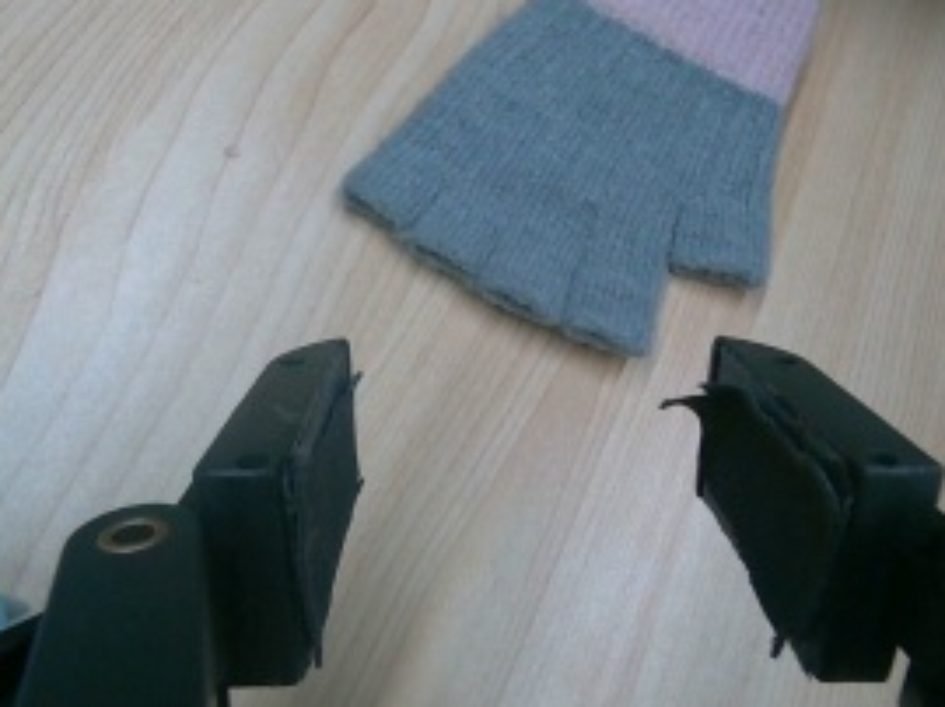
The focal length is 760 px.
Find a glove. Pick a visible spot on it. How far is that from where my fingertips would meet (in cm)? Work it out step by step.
Where the fingertips would meet: pixel (547, 426), depth: about 11.2 cm
Glove: pixel (568, 176), depth: about 22.2 cm
Ahead = object depth - fingertip depth = 22.2 - 11.2 = 11.0 cm
Right of the fingertips: about 1.6 cm
Down from the fingertips: about -7.1 cm
Total distance = sqrt(ahead^2 + right^2 + down^2) = sqrt(11.0^2 + 1.6^2 + (-7.1)^2) = 13.2 cm
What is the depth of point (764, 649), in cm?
18.5
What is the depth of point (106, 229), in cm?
19.1
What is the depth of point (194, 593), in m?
0.066
